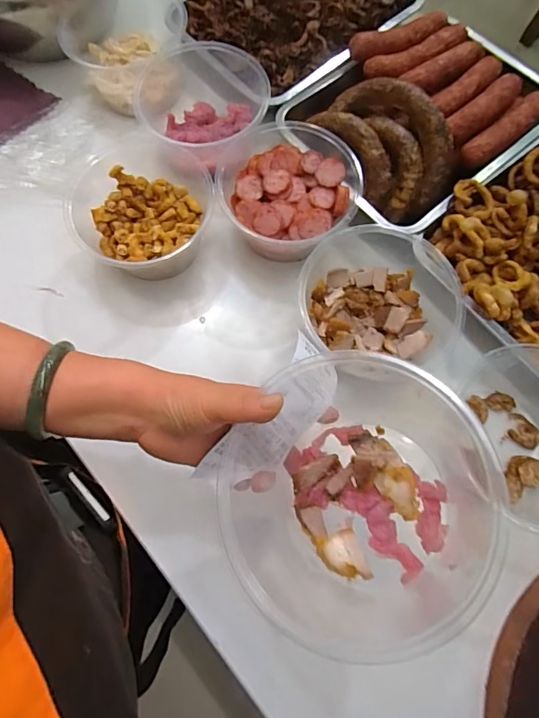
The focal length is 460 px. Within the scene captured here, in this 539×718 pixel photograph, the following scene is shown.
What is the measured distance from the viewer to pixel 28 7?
1.819 ft

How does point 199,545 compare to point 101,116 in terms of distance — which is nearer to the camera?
point 199,545

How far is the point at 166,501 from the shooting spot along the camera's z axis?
0.517 metres

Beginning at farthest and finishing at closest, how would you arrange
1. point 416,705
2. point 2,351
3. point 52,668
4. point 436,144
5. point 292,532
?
point 436,144
point 416,705
point 292,532
point 2,351
point 52,668

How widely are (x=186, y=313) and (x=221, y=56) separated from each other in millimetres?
376

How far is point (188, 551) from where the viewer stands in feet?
1.680

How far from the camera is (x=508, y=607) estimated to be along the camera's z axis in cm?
49.4

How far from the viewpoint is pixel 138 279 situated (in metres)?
0.572

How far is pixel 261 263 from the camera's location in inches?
22.88

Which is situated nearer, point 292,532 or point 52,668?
point 52,668

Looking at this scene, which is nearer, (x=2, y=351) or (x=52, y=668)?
(x=52, y=668)

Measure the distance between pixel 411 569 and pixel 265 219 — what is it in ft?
1.220

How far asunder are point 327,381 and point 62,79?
62.7cm

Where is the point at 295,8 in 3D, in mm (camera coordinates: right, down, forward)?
(42, -559, 661)

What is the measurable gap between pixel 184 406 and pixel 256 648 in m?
0.314

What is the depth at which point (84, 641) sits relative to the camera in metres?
0.254

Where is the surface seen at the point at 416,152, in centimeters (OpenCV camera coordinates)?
(18.2, -26.0, 54.2)

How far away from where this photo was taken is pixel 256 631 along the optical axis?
50.4 centimetres

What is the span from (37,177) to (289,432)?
0.501m

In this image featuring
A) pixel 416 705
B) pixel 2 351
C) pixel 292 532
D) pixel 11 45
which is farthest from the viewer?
pixel 11 45

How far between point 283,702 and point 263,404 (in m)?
0.357

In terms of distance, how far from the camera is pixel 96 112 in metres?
0.636

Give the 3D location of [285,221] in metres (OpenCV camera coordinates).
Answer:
(0.019, -0.166, 0.527)
